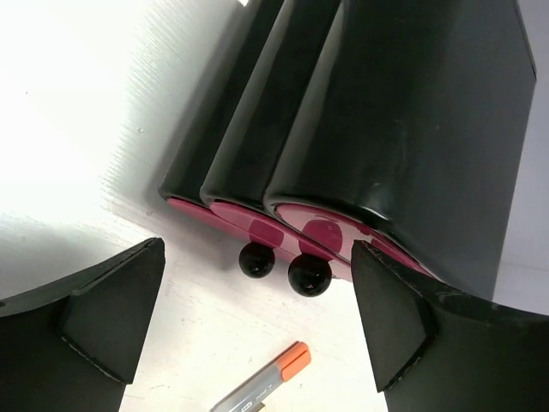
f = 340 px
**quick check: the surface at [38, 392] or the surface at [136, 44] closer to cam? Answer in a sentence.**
Of the surface at [38, 392] and the surface at [136, 44], the lower depth value goes to the surface at [38, 392].

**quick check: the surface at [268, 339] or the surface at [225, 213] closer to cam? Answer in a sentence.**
Of the surface at [268, 339] and the surface at [225, 213], the lower depth value goes to the surface at [225, 213].

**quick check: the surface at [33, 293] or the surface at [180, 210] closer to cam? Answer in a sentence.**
Of the surface at [33, 293] and the surface at [180, 210], the lower depth value goes to the surface at [33, 293].

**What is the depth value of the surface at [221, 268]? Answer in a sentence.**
The surface at [221, 268] has a depth from the camera of 29.9 centimeters.

